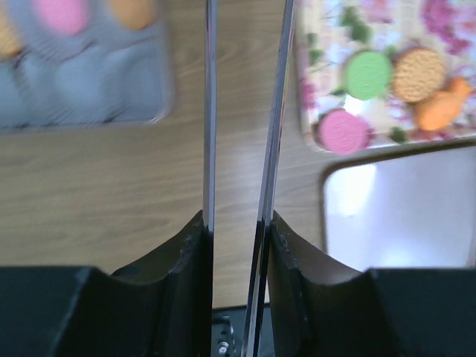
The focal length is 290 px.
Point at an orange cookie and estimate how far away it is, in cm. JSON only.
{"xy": [419, 74], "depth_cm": 26.9}
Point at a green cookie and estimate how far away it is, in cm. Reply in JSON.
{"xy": [367, 74], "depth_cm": 27.1}
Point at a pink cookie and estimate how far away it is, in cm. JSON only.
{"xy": [343, 132], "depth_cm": 28.3}
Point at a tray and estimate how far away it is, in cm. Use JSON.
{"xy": [335, 29], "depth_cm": 26.6}
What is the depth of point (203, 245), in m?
0.113
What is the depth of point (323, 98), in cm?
28.6
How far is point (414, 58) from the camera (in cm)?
26.5
